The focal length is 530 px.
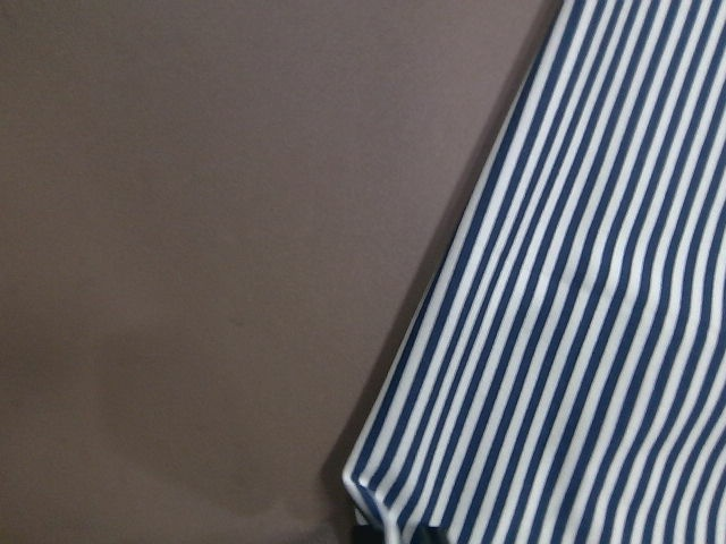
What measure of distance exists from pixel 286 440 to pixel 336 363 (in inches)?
1.06

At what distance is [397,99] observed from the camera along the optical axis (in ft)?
0.520

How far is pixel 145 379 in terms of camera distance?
0.153m

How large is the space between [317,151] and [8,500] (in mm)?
134

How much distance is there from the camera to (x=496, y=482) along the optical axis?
158 mm

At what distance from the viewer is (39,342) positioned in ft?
0.494

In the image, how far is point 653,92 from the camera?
164 millimetres

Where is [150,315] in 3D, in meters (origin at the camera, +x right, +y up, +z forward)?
(-0.062, -0.012, 0.153)

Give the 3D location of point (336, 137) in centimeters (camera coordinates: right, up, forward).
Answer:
(-0.8, 4.1, 15.7)

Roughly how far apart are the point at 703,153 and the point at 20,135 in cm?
20.5

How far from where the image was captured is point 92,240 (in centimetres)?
15.2

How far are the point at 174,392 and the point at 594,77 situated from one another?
0.159 metres

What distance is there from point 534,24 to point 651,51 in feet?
0.124

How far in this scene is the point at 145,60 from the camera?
15.3cm

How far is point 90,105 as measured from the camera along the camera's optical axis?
0.152m

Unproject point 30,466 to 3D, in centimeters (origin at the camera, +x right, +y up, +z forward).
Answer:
(-9.5, -5.5, 15.0)

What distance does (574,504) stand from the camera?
159 millimetres

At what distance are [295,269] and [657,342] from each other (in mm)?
112
